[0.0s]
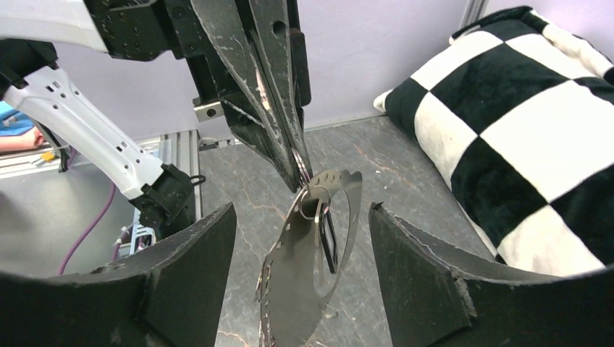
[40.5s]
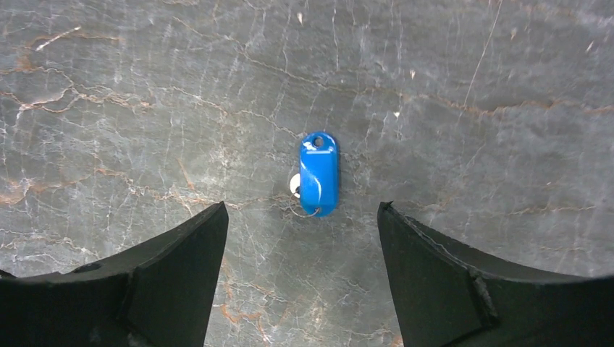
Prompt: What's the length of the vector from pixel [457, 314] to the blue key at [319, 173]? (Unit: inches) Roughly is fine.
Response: approx. 4 inches

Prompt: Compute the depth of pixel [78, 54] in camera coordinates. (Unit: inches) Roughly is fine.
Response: approx. 8 inches

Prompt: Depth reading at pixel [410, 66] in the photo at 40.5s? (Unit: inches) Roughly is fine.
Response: approx. 7 inches

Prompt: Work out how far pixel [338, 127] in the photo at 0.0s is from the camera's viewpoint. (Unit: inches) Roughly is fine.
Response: approx. 32 inches

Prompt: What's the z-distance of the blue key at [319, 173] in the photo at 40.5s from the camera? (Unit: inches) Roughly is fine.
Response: approx. 7 inches

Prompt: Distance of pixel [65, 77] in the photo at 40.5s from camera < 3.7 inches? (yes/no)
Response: no

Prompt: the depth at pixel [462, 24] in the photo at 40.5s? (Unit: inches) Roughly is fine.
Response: approx. 7 inches

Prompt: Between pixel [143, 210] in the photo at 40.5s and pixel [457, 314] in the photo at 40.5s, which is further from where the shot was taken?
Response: pixel [143, 210] in the photo at 40.5s

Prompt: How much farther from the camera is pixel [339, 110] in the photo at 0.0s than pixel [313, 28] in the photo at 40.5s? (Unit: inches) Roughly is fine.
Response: 27 inches

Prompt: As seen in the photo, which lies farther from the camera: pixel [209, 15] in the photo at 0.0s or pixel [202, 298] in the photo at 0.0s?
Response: pixel [209, 15] in the photo at 0.0s

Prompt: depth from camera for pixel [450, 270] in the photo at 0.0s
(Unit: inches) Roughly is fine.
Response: approx. 3 inches

